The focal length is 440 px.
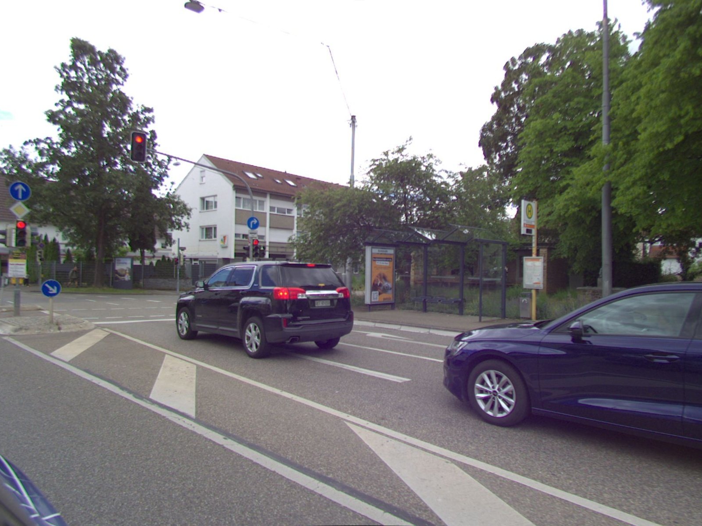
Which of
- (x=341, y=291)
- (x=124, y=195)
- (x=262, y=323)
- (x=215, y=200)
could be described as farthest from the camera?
(x=215, y=200)

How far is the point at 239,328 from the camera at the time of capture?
25.8 feet

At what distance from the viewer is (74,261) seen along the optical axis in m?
45.5

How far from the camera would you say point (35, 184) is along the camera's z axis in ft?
103

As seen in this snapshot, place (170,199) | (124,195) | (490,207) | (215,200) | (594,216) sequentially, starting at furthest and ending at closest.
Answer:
(215,200)
(170,199)
(124,195)
(594,216)
(490,207)

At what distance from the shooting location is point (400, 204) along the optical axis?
1873 centimetres

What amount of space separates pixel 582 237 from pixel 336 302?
17.0m

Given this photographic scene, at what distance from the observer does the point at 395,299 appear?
53.8 ft

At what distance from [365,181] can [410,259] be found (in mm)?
3829

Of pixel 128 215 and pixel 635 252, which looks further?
pixel 128 215

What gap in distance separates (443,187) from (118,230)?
86.5ft

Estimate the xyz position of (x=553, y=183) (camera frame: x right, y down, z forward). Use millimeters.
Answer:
(11344, -4318, 24227)

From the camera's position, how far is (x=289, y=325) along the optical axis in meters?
7.19

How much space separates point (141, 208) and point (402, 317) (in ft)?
87.7

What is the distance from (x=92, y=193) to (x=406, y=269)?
76.4 ft

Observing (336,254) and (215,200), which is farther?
(215,200)

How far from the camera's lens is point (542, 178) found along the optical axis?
931 inches

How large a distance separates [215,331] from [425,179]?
389 inches

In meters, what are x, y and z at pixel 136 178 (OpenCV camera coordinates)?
(-16.38, -6.27, 33.89)

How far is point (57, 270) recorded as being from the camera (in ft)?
124

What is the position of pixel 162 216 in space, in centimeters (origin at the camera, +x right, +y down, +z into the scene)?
(-1428, -342, 3351)

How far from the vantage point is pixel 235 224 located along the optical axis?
4224 cm

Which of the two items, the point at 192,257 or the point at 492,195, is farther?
the point at 192,257
